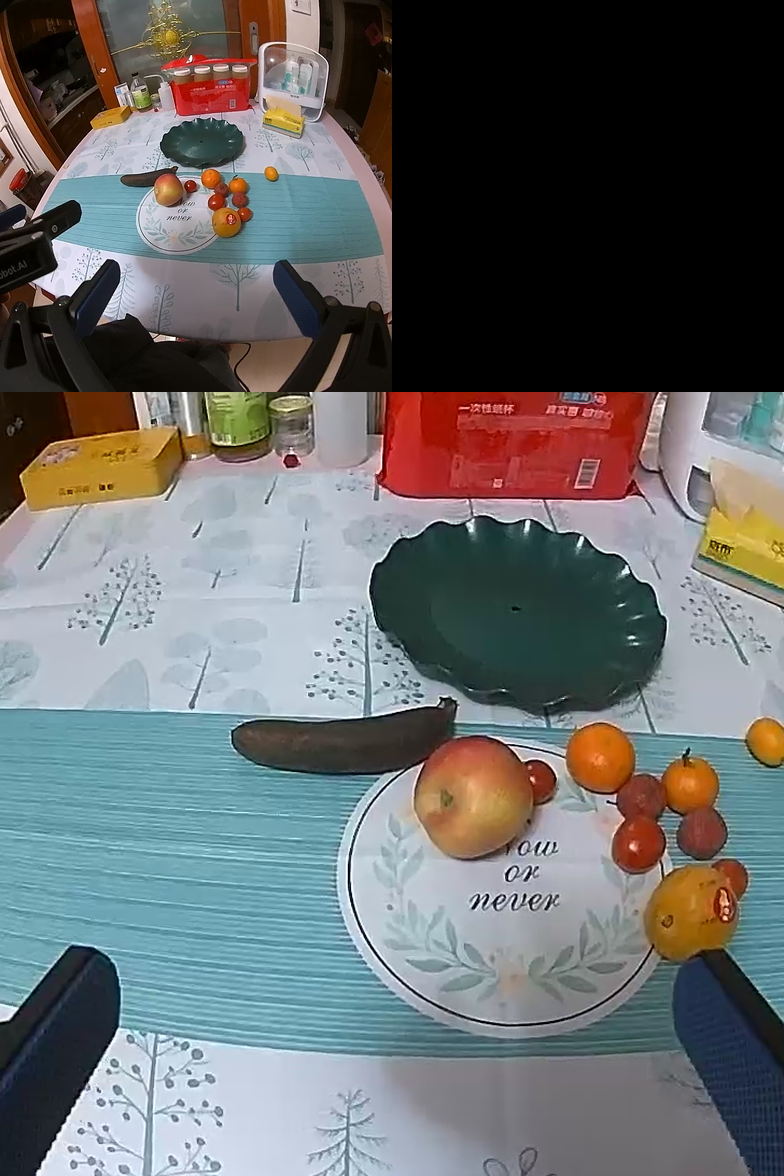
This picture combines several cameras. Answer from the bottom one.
What does the apple located at 474,797 measure across?
67 mm

Could you work out the distance between the dark green plate located at 517,625 and the red package located at 512,436?
229 mm

Distance between the apple located at 474,797 and the dark banana located at 344,743 please
96 mm

Is the apple located at 474,797 farther from the camera than the red package located at 512,436, or is it the other way around?
The red package

Which one is closer up, the dark green plate located at 517,625 or the dark banana located at 344,743?
The dark banana

